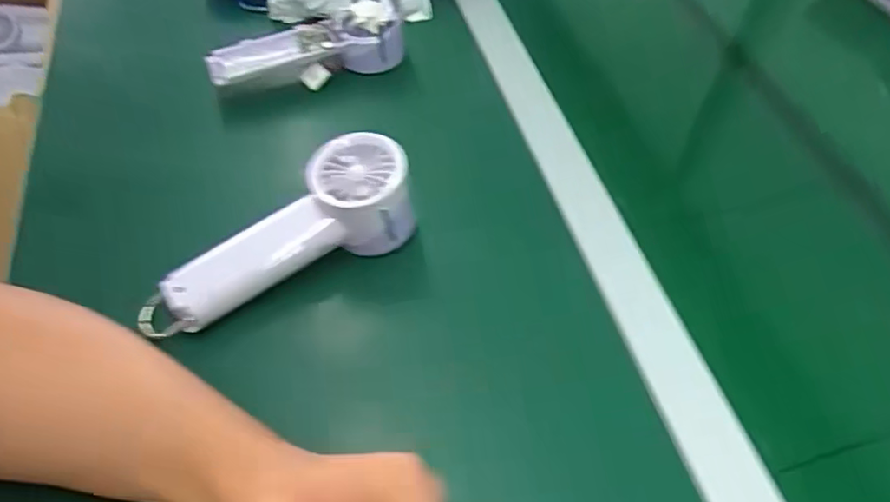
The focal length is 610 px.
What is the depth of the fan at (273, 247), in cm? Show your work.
Endpoints: (136, 320), (413, 206)
True size: about 20.5 cm
Size in the image = sqrt((413 - 136)^2 + (320 - 206)^2) = 300 px
Distance from the camera = focal length * true size / size in the image = 610 * 20.5 / 300 = 41.7 cm
